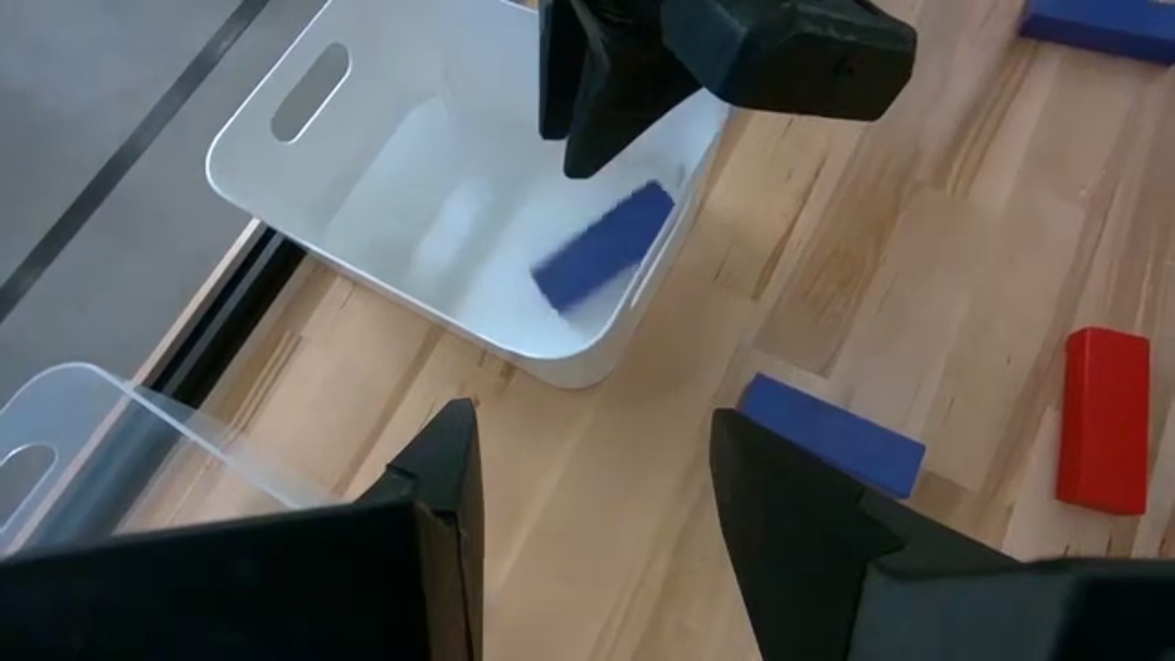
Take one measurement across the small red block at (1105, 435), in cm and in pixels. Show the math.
True span ≈ 7.6 cm
Edges: (1100, 508), (1113, 331)
Apparent span = √((1113 − 1100)² + (508 − 331)²) = 177 px
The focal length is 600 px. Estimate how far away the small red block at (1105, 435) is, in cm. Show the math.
Distance from the camera = focal length × true span ÷ apparent span = 600 × 7.6 ÷ 177 = 25.8 cm
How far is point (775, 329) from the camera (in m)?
0.285
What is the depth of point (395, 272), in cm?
31.4
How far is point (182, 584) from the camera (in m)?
0.039
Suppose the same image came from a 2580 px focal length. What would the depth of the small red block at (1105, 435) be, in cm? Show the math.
Distance from the camera = focal length × true span ÷ apparent span = 2580 × 7.6 ÷ 177 = 110.8 cm
